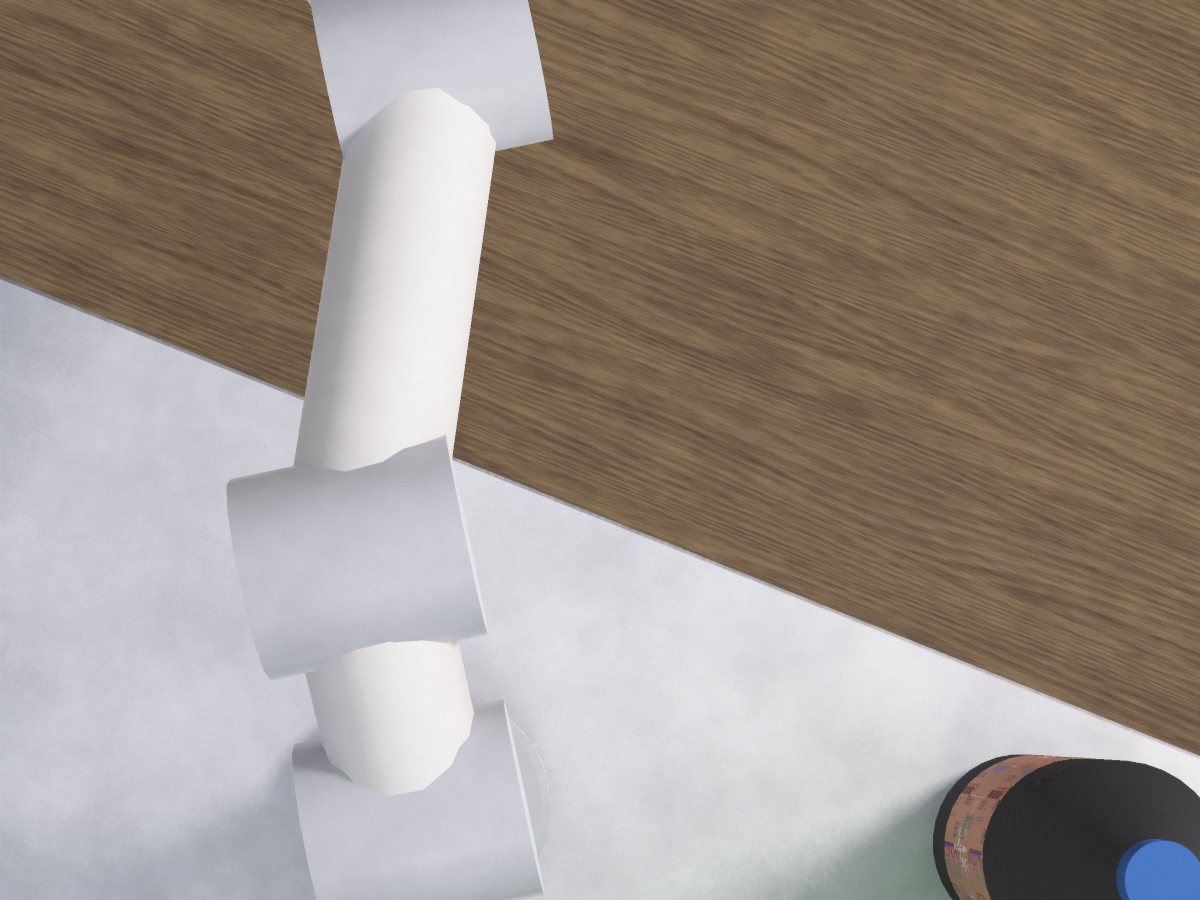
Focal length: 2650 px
Q1. what depth is pixel [419, 787] at
Answer in meters. No need to be exact.
A1. 1.1

Q2. Depth-wise, how much farther is pixel [1144, 163] than pixel [992, 748] (meters)? No need to be exact.
A2. 1.0

Q3. What's the range from the camera to pixel [1018, 677] (meters)? No need to be exact.
A3. 2.2

Q4. Let me know the depth of pixel [1159, 799]. Answer in meters. No need to be exact.
A4. 1.1

